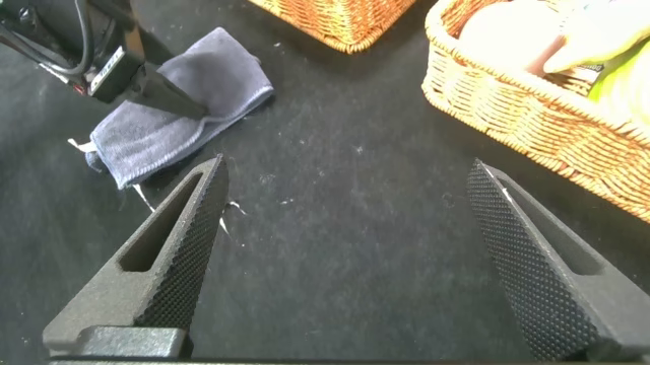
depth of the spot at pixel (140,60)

Somewhere near 25.9 cm.

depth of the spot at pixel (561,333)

Somewhere near 7.1 cm.

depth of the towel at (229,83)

Somewhere near 30.8 cm.

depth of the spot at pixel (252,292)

Somewhere near 24.6 cm.

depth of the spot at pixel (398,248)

Somewhere near 23.4 cm.

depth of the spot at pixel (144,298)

Somewhere near 7.2 cm.

